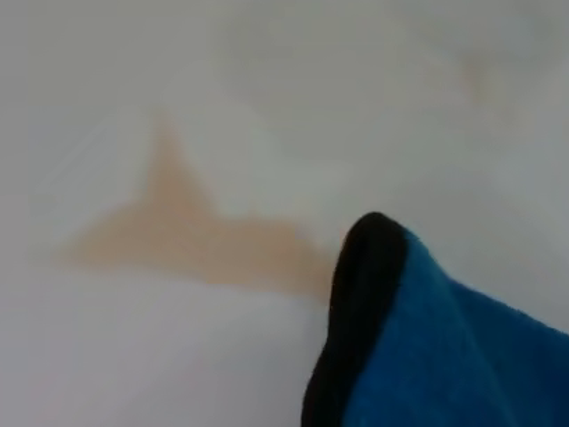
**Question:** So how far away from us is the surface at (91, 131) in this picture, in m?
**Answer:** 0.238 metres

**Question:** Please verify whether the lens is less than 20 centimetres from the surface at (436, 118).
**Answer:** No

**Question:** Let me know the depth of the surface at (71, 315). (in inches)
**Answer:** 8.5 inches

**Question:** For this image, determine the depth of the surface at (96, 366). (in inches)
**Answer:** 8.4 inches

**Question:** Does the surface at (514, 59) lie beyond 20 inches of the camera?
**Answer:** No

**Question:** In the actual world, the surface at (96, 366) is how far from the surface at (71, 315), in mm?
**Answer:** 15 millimetres

